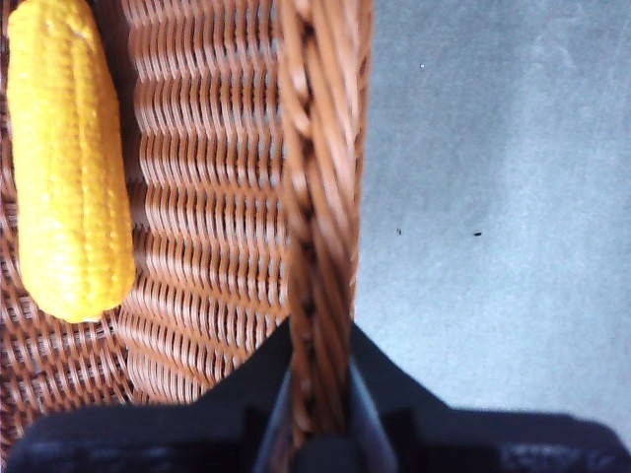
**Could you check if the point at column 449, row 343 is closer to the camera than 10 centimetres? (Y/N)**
N.

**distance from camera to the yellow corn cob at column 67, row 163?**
~18.8 centimetres.

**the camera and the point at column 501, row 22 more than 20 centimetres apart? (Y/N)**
Y.

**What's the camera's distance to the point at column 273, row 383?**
~8.7 centimetres.

